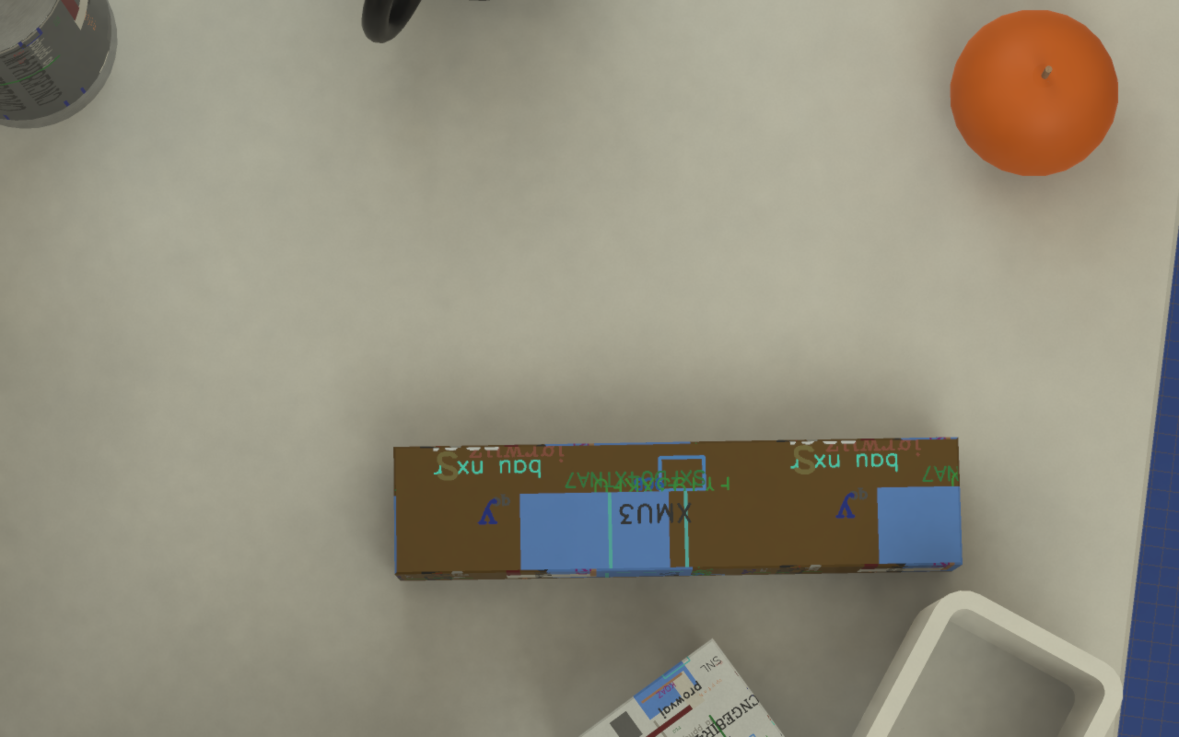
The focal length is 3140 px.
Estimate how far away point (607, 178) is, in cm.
118.4
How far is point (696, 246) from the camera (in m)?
1.180
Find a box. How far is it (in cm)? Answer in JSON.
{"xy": [677, 508], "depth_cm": 113.0}
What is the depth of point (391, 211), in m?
1.182
